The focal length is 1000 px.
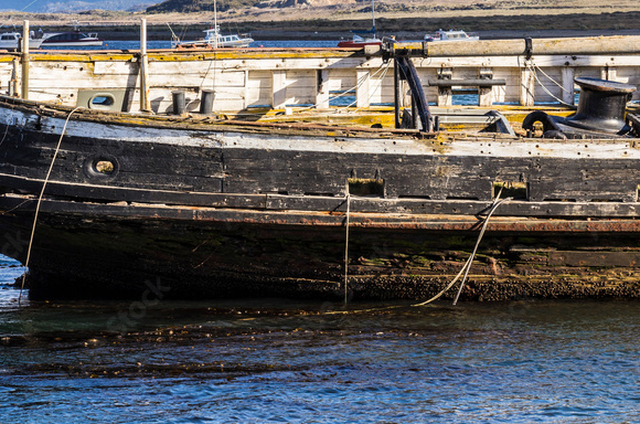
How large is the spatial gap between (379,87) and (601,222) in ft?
22.5

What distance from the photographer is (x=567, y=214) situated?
11039 mm

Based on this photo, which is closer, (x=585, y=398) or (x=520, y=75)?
(x=585, y=398)

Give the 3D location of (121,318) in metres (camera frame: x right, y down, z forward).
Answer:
(-2.33, 1.25, 12.02)

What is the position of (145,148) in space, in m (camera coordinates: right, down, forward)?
(-1.93, -0.71, 11.14)

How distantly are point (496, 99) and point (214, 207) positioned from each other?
7233 mm

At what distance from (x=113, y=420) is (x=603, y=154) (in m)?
5.95

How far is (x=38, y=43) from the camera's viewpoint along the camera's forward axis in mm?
79016

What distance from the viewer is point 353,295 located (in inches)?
472

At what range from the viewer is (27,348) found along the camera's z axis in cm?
1118

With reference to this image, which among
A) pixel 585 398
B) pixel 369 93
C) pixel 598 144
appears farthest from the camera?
pixel 369 93

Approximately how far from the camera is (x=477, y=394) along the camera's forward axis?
9.58m

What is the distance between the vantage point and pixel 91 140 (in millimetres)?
11202

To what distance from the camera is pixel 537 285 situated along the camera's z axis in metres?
11.7

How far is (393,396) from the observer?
9567 mm

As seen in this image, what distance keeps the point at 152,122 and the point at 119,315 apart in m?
2.48

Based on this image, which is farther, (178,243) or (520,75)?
(520,75)

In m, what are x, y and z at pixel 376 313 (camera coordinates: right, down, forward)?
(0.68, 1.19, 11.85)

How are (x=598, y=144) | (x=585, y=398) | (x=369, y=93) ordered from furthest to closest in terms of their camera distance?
1. (x=369, y=93)
2. (x=598, y=144)
3. (x=585, y=398)

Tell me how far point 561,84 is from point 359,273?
639 centimetres

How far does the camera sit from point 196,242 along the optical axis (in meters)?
11.4

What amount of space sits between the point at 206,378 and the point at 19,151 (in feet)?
11.5
